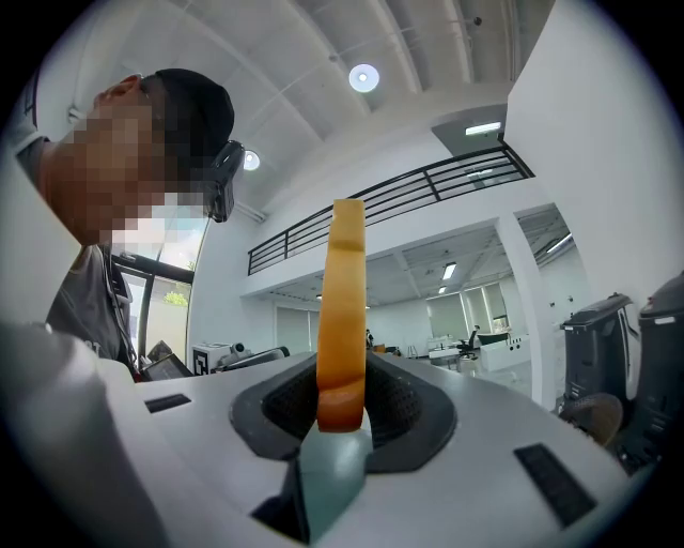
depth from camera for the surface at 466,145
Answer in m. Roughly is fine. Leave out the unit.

2.8

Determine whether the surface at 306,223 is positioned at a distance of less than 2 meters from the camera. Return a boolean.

false

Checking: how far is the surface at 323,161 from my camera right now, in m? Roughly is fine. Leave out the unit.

3.3

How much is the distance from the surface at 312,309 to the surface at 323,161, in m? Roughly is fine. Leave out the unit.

4.8

